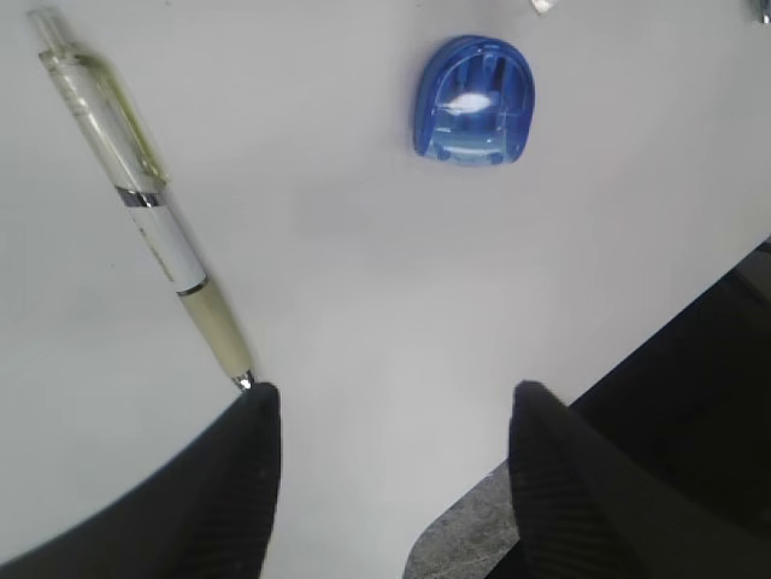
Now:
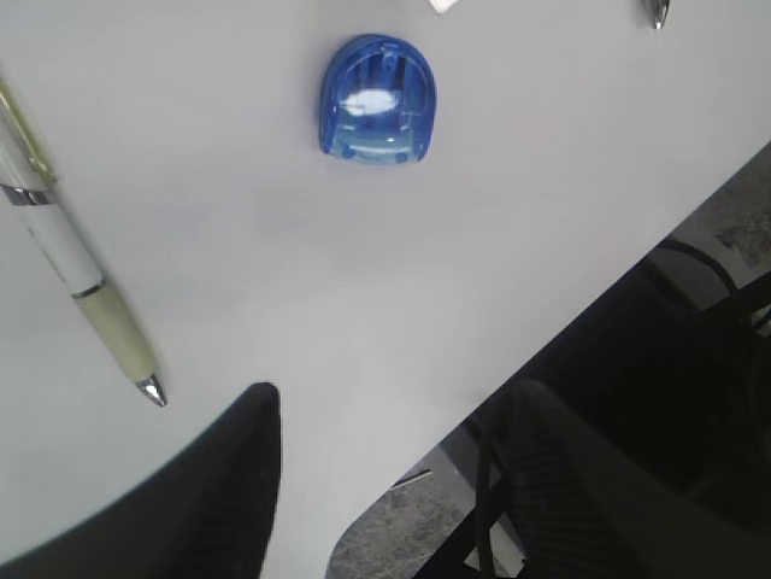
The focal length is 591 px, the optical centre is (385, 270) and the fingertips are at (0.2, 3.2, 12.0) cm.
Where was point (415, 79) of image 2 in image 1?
[513, 79]
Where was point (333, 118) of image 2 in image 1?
[430, 121]
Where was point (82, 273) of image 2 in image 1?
[187, 272]
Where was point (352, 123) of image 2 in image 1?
[448, 125]
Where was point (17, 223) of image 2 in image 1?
[130, 224]
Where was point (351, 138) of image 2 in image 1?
[446, 140]
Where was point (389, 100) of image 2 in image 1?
[487, 100]
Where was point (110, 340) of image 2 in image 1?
[210, 336]
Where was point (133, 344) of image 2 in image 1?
[230, 341]
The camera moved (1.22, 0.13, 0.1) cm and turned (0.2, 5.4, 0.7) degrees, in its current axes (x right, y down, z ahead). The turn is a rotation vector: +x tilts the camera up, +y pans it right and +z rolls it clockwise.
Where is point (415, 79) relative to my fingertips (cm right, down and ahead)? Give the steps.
Match in image 1: (513, 79)
Lens distortion: small
Corrected for the turn = (513, 79) rotated by (-0.2, -5.4, -0.7) degrees = (453, 83)
Shift in x = 453 - 415 = 38 px
Pixels from centre = 453 - 385 = 68 px
Depth = (focal length * move right - pixels from centre * move ahead) / shift = (591 * 1.22 - 68 * 0.1) / 38 = (721.02 - 6.8) / 38 = 714.22 / 38 = 18.8 cm
Right of the camera = (x - centre x) * depth / focal length = (415 - 385) * 18.8 / 591 = 1.0 cm
Down from the camera = (y - centre y) * depth / focal length = (79 - 270) * 18.8 / 591 = -6.1 cm
Offset = (right, down, depth) - fingertips = (1.0, -6.1, 18.8) - (0.2, 3.2, 12.0) = (0.8, -9.3, 6.8) cm
Between the fingers? no
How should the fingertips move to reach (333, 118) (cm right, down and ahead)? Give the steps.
Match in image 1: (430, 121)
Lens distortion: small
Corrected for the turn = (430, 121) rotated by (-0.2, -5.4, -0.7) degrees = (372, 123)
Shift in x = 372 - 333 = 39 px
Pixels from centre = 372 - 385 = -13 px
Depth = (focal length * move right - pixels from centre * move ahead) / shift = (591 * 1.22 - (-13) * 0.1) / 39 = (721.02 - (-1.3)) / 39 = 722.32 / 39 = 18.5 cm
Right of the camera = (x - centre x) * depth / focal length = (333 - 385) * 18.5 / 591 = -1.6 cm
Down from the camera = (y - centre y) * depth / focal length = (118 - 270) * 18.5 / 591 = -4.8 cm
Offset = (right, down, depth) - fingertips = (-1.6, -4.8, 18.5) - (0.2, 3.2, 12.0) = (-1.8, -8.0, 6.5) cm
Between the fingers? no
